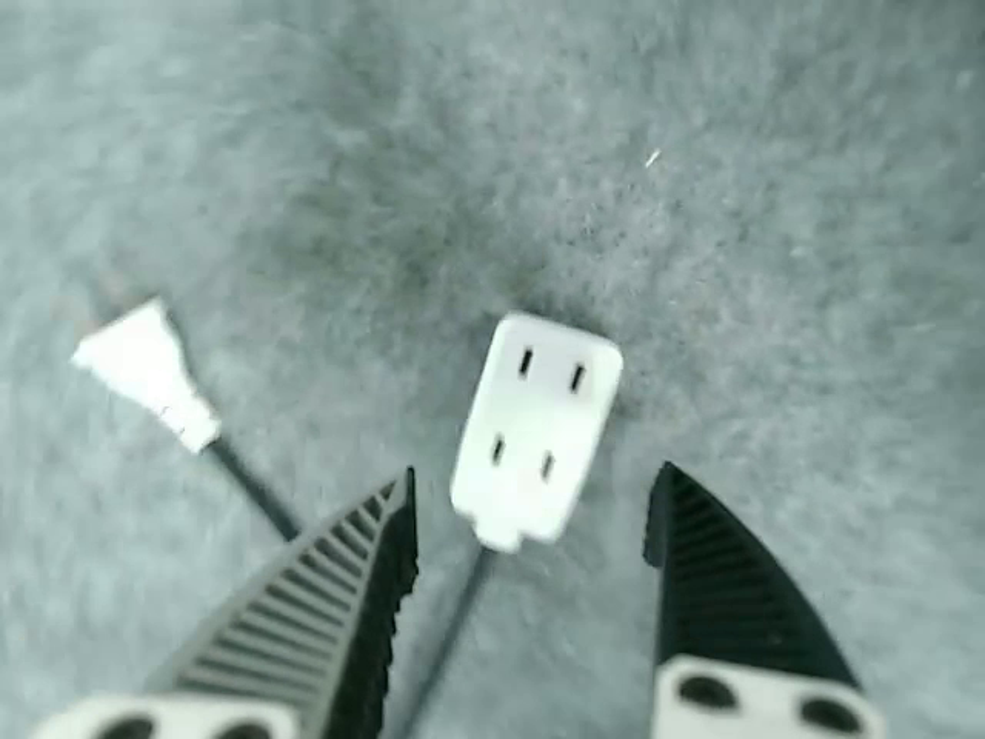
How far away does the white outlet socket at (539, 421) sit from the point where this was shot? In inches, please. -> about 6.3 in
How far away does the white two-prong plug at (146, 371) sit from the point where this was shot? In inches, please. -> about 7.4 in
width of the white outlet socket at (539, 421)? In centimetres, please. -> about 3.0 cm
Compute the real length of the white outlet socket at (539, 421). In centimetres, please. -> about 5.8 cm
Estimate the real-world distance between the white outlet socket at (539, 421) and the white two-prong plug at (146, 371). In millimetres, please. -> about 108 mm
